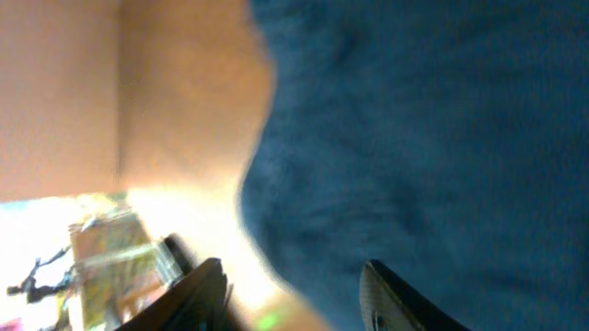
The fabric at (418, 173) lies ahead of the gripper tips, along the gripper axis, by 6.6 cm.
For alignment with the fabric at (418, 173), the direction of travel is right.
